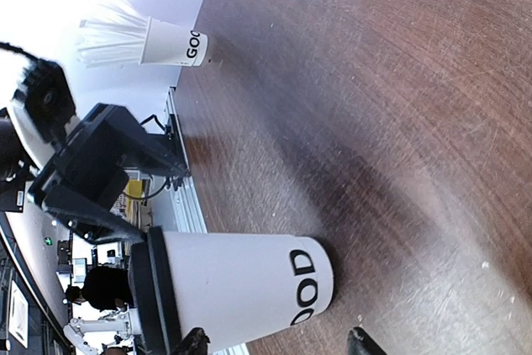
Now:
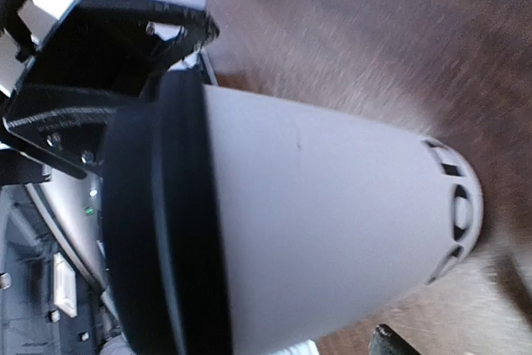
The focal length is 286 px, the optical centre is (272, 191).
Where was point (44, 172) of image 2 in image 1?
[19, 203]
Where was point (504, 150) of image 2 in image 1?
[366, 244]
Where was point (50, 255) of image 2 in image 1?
[7, 282]
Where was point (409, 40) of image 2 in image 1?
[319, 163]
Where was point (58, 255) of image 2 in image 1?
[13, 282]
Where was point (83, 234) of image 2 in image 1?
[41, 263]
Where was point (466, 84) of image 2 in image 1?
[348, 200]
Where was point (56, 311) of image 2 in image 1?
[7, 340]
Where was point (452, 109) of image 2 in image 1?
[338, 215]
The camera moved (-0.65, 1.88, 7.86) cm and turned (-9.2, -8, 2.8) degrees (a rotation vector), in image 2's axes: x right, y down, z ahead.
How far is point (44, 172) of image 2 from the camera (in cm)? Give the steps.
In image 1: (19, 203)
Lens distortion: too large to triangulate
Depth by eye ≈ 74.2 cm
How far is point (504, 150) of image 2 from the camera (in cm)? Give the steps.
In image 1: (366, 244)
Lens distortion: too large to triangulate
Depth by eye ≈ 8.3 cm
